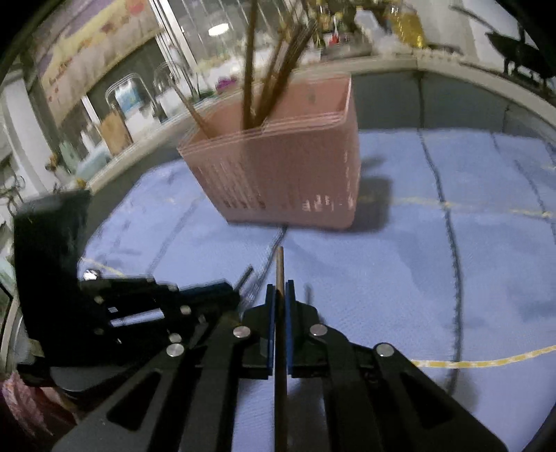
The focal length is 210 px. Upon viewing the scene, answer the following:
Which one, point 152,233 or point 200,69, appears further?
point 200,69

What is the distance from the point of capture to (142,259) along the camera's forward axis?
26.2 cm

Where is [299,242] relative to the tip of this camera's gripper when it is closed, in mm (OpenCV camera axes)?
(17, -32, 68)

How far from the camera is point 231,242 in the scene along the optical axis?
0.227 metres

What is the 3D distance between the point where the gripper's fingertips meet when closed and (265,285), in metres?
0.051

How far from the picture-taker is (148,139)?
55.4 cm

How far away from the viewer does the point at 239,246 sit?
21.9 cm

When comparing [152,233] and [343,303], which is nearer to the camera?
[343,303]

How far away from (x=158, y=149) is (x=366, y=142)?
0.632 metres

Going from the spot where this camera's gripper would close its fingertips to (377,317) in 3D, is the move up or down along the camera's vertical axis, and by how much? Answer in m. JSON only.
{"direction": "down", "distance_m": 0.019}

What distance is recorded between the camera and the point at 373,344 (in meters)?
0.120

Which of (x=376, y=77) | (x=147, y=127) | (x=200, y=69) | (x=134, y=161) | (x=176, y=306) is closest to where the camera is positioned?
(x=176, y=306)

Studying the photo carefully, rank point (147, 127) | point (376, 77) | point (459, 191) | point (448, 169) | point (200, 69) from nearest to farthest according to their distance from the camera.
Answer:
point (459, 191) < point (448, 169) < point (376, 77) < point (200, 69) < point (147, 127)

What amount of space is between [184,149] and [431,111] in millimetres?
803

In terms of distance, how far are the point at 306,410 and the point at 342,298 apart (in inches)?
3.36

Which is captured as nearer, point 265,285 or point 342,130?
point 342,130

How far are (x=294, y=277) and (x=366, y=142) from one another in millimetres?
244

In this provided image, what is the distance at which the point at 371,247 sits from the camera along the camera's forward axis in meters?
0.166

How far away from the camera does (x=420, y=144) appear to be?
248mm

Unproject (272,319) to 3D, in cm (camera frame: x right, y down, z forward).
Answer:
(-0.3, 3.5, 8.7)

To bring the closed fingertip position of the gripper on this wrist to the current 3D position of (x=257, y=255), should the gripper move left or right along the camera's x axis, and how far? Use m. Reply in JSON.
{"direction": "left", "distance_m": 0.022}

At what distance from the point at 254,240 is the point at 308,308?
13.2 cm

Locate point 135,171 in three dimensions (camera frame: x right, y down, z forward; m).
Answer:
(-0.523, -0.241, 0.622)

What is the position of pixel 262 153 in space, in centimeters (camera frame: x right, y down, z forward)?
(-1.3, -6.4, 15.3)

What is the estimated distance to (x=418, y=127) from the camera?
0.611 meters

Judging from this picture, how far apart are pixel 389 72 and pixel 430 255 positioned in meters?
0.690

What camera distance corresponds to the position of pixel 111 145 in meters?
0.928
